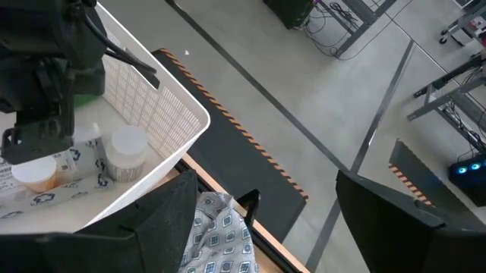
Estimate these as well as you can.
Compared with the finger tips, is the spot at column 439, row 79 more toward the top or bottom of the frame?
The spot at column 439, row 79 is nearer the top of the frame than the finger tips.
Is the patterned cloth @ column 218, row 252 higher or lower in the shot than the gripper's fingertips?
In the shot, the patterned cloth @ column 218, row 252 appears lower than the gripper's fingertips.
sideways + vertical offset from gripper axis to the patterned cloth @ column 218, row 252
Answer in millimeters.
Move 59 mm to the left and 267 mm down.
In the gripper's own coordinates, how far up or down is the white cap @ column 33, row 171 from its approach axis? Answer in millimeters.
The up/down offset of the white cap @ column 33, row 171 from the tool axis, in the end effector's frame, is 100 mm down.
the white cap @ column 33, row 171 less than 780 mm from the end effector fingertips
Yes
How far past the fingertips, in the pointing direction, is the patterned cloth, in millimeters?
I'd say 216 mm.
